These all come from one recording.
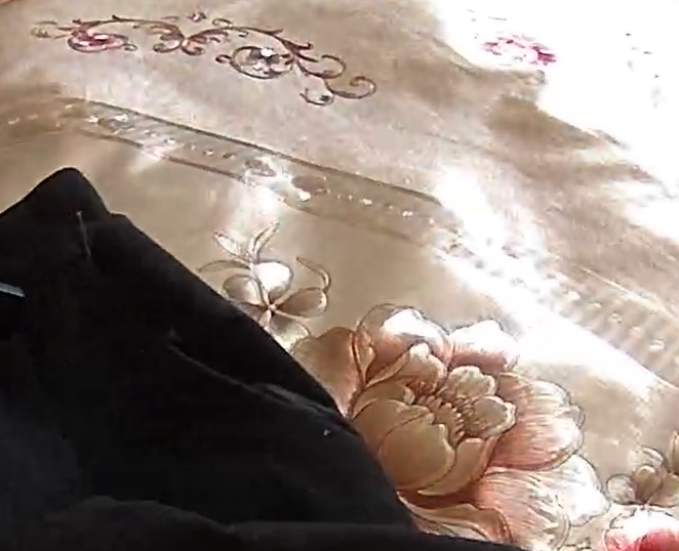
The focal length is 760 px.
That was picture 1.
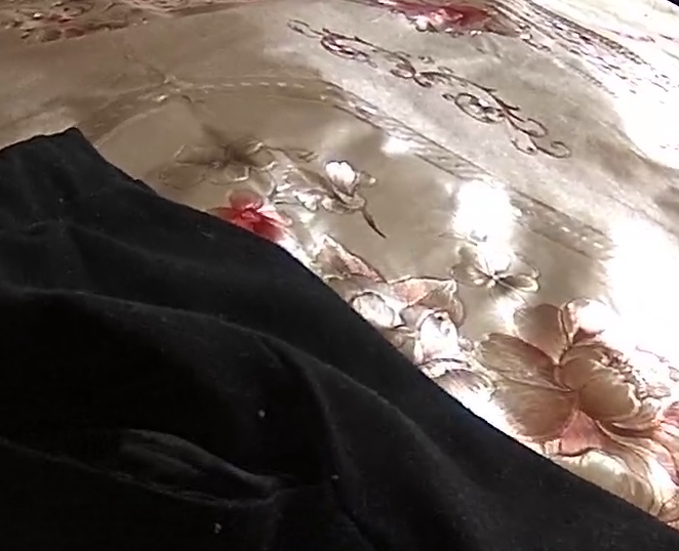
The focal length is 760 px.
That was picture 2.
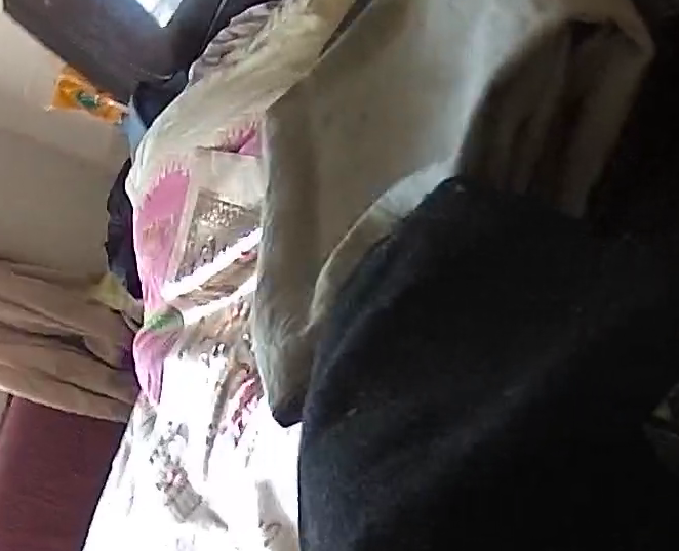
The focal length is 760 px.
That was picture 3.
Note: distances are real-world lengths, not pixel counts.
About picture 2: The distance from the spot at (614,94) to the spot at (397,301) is 372 mm.
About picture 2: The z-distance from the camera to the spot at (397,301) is 323 mm.
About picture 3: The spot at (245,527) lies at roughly 519 mm from the camera.
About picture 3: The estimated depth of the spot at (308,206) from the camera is 330 mm.
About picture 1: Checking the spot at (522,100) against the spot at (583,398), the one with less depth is the spot at (583,398).
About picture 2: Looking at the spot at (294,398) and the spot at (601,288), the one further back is the spot at (601,288).
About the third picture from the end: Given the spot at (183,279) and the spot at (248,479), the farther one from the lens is the spot at (183,279).
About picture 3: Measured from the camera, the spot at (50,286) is 2211 mm away.
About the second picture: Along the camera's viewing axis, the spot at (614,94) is 590 mm out.
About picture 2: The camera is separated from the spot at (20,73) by 462 mm.
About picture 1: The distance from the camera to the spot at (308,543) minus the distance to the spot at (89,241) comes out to -96 mm.
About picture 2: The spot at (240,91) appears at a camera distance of 438 mm.
